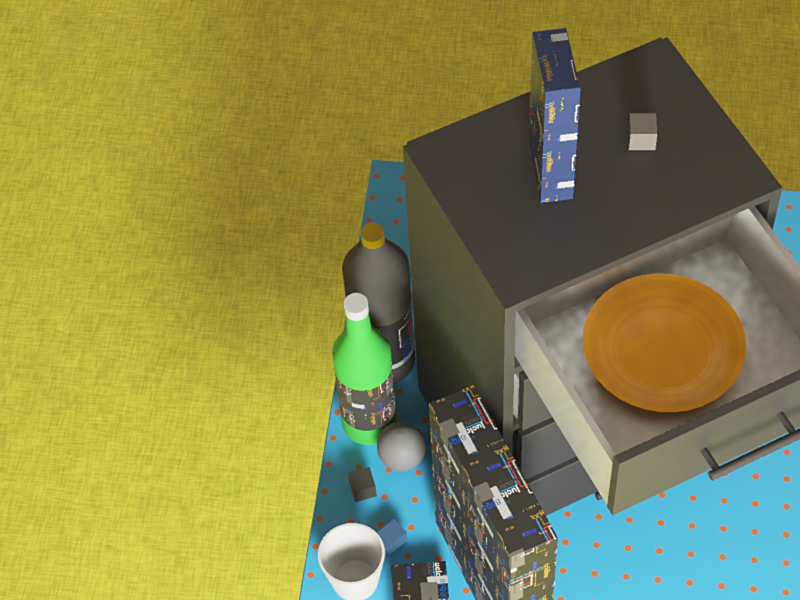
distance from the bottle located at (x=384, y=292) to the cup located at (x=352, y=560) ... 36 centimetres.
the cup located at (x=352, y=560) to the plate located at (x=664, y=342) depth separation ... 33 centimetres.
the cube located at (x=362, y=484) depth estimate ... 238 centimetres.
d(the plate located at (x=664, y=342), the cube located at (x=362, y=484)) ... 54 centimetres.
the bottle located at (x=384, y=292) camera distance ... 230 centimetres.
